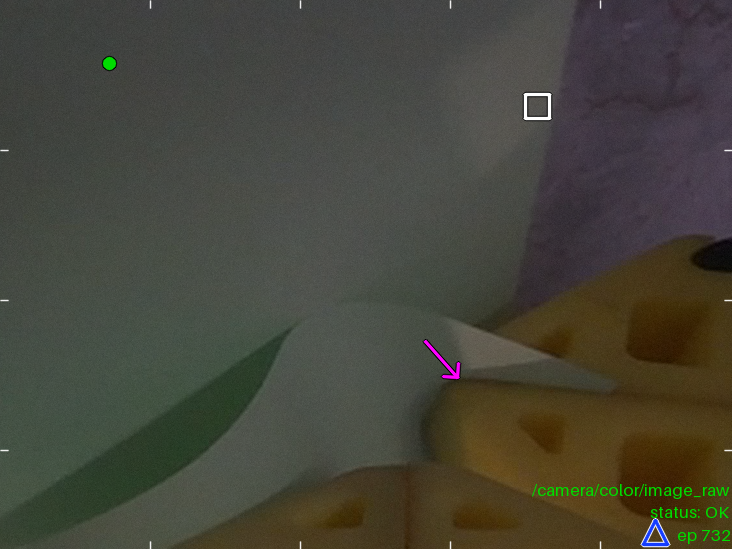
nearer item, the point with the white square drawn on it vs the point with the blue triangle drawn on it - the point with the blue triangle drawn on it
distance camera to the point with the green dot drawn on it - 7.9 cm
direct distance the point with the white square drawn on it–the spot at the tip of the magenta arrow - 3.9 cm
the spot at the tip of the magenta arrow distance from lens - 12.3 cm
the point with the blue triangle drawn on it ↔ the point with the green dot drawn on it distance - 7.2 cm
